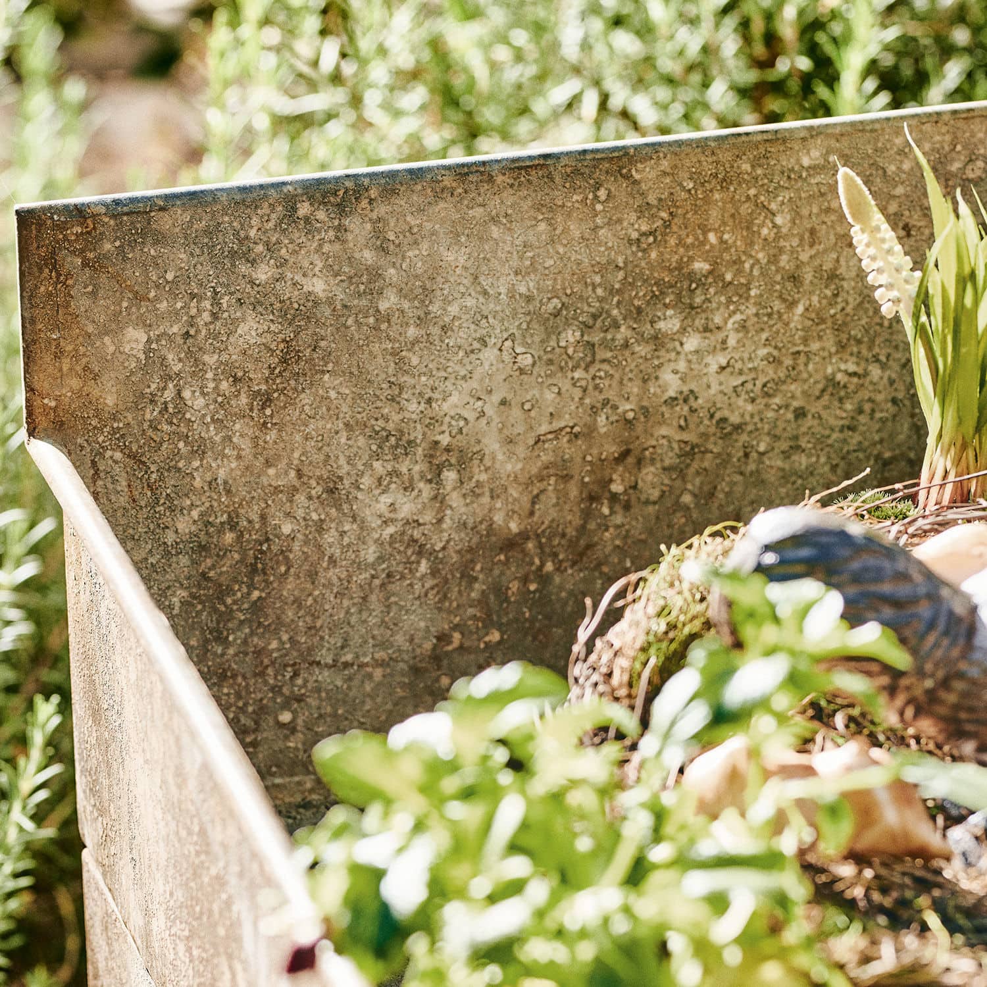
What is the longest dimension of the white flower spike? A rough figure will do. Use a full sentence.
Based on the photo, the length of the white flower spike is estimated at 5 cm.

